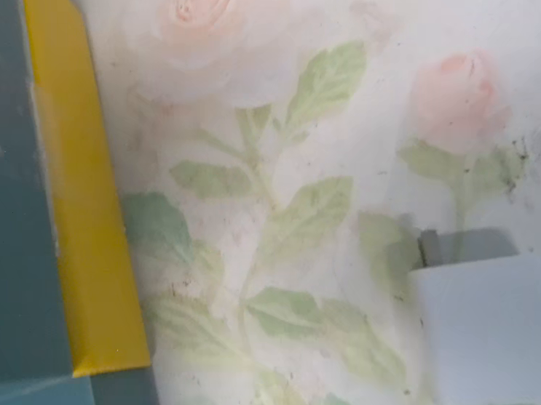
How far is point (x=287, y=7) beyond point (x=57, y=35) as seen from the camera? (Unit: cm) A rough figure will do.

Approximately 5 cm.

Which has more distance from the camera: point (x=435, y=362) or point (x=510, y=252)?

Point (x=510, y=252).

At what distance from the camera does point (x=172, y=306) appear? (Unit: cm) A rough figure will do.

Approximately 25 cm.

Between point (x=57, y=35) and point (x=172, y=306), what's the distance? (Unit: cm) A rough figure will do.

Approximately 14 cm.

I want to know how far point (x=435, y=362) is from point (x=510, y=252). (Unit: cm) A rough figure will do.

Approximately 6 cm.

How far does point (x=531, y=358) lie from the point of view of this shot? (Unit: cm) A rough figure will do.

Approximately 20 cm.

